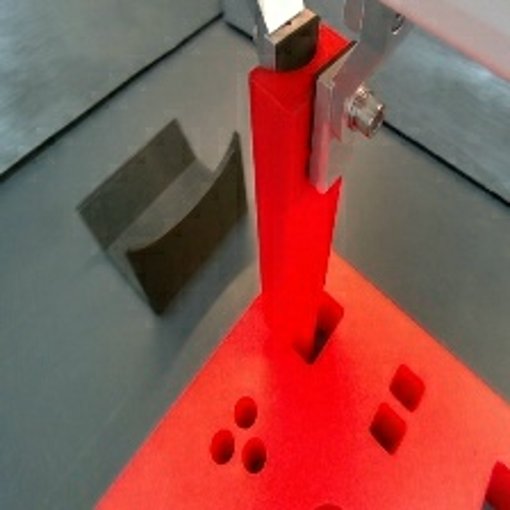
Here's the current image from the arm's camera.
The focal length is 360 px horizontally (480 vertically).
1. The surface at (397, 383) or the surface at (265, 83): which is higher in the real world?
the surface at (265, 83)
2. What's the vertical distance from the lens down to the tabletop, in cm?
about 28.3 centimeters
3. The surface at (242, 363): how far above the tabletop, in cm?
about 4.9 centimeters
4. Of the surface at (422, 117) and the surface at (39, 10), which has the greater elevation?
the surface at (39, 10)
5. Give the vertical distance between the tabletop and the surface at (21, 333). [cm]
about 0.0 centimeters
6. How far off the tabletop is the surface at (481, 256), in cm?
about 0.0 centimeters
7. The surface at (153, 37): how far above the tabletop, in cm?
about 2.1 centimeters
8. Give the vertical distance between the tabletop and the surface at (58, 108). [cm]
about 2.0 centimeters
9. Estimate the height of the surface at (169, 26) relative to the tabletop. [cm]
about 2.1 centimeters
